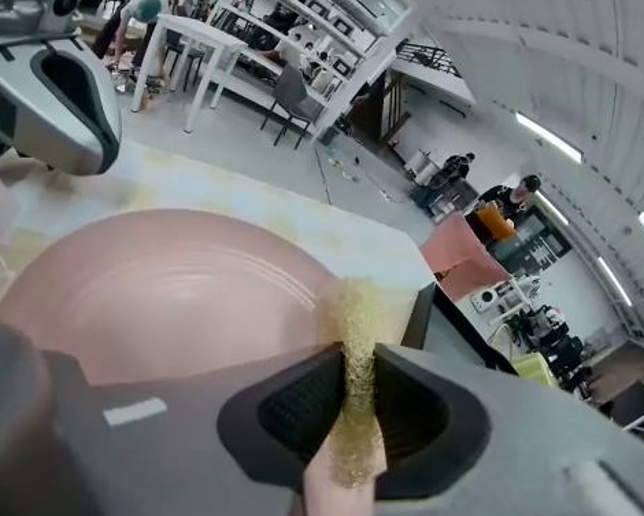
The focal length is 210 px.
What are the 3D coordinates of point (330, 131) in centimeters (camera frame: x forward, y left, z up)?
(313.2, -9.2, 213.6)

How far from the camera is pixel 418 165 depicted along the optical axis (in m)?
4.71

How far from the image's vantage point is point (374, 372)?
0.10m

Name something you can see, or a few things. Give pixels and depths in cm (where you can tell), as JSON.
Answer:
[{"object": "sponge", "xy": [354, 334], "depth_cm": 10.6}, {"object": "plate", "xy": [161, 287]}]

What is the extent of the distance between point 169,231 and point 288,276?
0.10 meters

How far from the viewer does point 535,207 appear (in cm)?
334.0

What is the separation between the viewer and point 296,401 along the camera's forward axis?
68 mm

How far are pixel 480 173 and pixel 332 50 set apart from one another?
13.351 feet

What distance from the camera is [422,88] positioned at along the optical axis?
4.24 m

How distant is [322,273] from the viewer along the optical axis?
183mm

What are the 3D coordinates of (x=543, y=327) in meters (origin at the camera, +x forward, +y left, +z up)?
(2.630, -4.289, -1.539)

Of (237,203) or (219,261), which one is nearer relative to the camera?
(219,261)

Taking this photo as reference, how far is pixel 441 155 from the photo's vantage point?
14.123 ft

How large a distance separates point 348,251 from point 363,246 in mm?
44

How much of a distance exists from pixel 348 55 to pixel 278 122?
4.754 feet

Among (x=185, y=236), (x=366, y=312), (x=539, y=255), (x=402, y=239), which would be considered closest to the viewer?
(x=366, y=312)

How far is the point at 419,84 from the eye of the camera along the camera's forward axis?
13.966 feet

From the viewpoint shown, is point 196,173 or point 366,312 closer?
point 366,312
